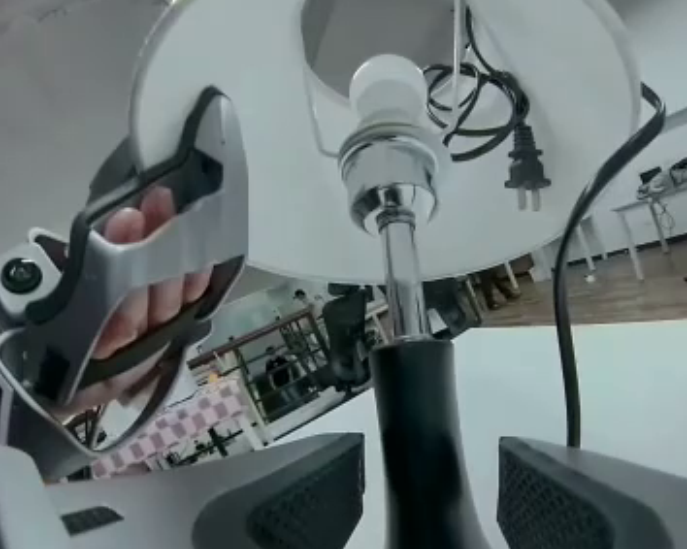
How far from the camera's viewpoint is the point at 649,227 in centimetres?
225.0

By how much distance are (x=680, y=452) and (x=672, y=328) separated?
195 mm

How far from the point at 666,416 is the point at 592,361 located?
13.2 cm

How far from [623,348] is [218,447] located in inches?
115.76

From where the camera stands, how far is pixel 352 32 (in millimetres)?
2676

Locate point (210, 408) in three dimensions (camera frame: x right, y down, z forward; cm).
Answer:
(-75.4, 70.3, 153.9)

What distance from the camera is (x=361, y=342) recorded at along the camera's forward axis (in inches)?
86.60

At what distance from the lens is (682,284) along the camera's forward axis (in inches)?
49.71

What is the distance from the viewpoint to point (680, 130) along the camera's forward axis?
1648 millimetres

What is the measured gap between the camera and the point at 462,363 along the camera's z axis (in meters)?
0.446

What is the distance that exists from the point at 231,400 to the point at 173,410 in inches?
12.72

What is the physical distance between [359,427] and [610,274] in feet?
11.075

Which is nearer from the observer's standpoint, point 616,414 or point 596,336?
point 616,414

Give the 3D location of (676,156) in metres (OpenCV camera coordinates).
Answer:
(3.442, -1.437, 1.774)

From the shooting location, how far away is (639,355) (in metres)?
0.194

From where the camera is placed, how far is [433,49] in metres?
3.123

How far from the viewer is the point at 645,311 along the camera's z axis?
1317 mm

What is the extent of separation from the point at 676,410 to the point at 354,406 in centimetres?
46.1

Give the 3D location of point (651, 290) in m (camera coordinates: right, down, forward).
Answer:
(2.380, 0.083, 1.501)
